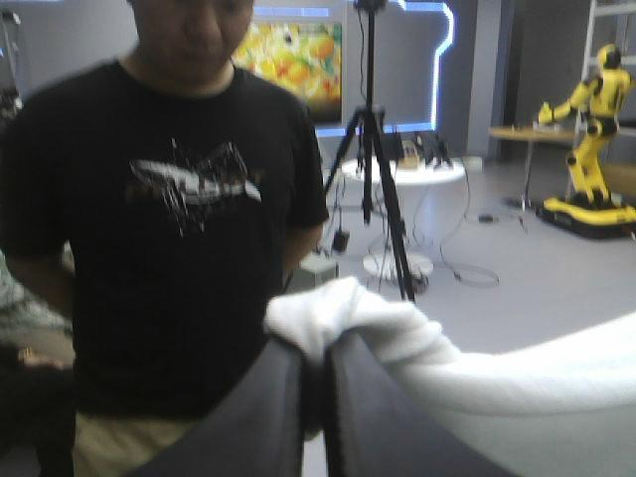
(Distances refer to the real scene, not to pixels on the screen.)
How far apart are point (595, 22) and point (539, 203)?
1626 mm

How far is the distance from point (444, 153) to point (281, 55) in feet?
7.091

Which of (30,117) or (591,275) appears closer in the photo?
(30,117)

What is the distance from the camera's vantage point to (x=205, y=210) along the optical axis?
60.6 centimetres

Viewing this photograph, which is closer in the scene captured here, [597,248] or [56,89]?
[56,89]

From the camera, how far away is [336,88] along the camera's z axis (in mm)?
4731

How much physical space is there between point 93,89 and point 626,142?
171.41 inches

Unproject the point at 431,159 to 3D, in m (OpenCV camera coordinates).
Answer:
(0.693, -0.322, 2.896)

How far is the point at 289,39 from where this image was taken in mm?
4445

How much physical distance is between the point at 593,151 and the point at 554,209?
1.682 feet

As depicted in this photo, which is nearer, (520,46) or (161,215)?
(161,215)

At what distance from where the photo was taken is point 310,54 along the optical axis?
4.550m

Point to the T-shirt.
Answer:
[397,338]

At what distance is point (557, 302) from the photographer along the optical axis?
8.252 ft

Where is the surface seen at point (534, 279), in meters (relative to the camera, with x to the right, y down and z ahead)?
(1.231, 0.368, 2.770)

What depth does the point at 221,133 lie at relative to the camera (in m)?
0.610

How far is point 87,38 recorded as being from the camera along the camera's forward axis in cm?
376.5

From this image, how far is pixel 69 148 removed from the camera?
1.816 feet
